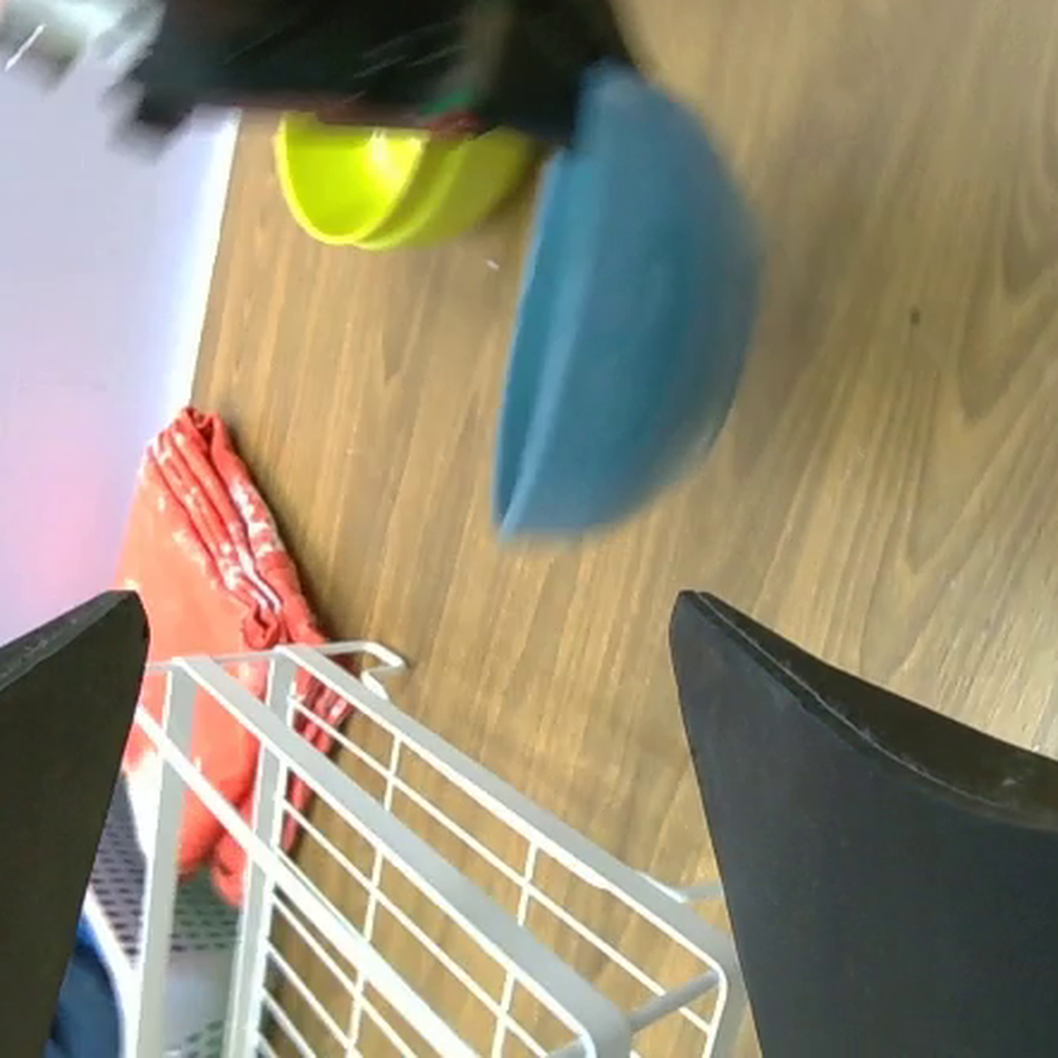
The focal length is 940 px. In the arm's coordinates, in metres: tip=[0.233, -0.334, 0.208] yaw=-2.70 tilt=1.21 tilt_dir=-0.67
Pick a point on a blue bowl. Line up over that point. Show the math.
Blue bowl: at (638, 304)
Spot straight below the gripper: (925, 608)
Offset right in the picture ≈ 0.004 m
Offset up in the picture ≈ 0.061 m
Picture right, in the arm's axes = (cos(yaw), sin(yaw)) = (cos(-2.70), sin(-2.70)) = (-0.904, -0.427)
Picture up, in the arm's axes = (-sin(yaw), cos(yaw)) = (0.427, -0.904)
Move = offset right × picture right + offset up × picture up = 0.004 × (-0.904, -0.427) + 0.061 × (0.427, -0.904) = (0.022, -0.057) m
Target = tip + move = (0.233, -0.334) + (0.022, -0.057) = (0.255, -0.391) m
Length of the move = √(0.022² + (-0.057)²) = 0.061 m
Lined up before moving (within 0.02 m)? 0.061 ≥ 0.02, so no
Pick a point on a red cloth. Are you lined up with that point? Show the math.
Red cloth: at (208, 567)
Spot straight below the gripper: (925, 608)
Offset right in the picture ≈ -0.383 m
Offset up in the picture ≈ 0.025 m
Picture right, in the arm's axes = (cos(yaw), sin(yaw)) = (cos(-2.70), sin(-2.70)) = (-0.904, -0.427)
Picture up, in the arm's axes = (-sin(yaw), cos(yaw)) = (0.427, -0.904)
Move = offset right × picture right + offset up × picture up = -0.383 × (-0.904, -0.427) + 0.025 × (0.427, -0.904) = (0.357, 0.141) m
Target = tip + move = (0.233, -0.334) + (0.357, 0.141) = (0.590, -0.193) m
Length of the move = √(0.357² + 0.141²) = 0.384 m
Lined up (within 0.02 m)? 0.384 ≥ 0.02, so no
